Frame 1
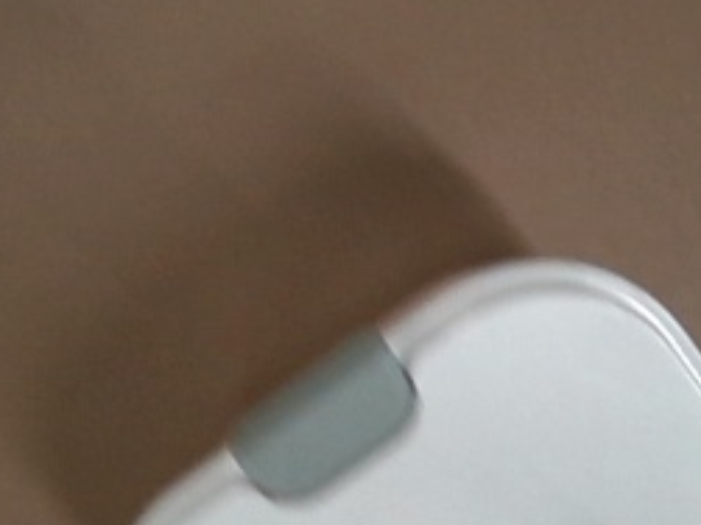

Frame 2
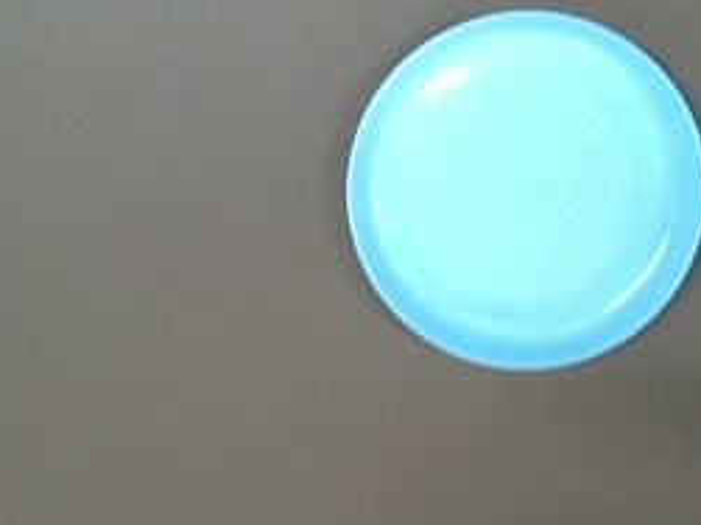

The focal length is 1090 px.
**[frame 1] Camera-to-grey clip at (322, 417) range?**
36.8 cm

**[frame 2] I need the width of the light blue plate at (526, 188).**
18.9 cm

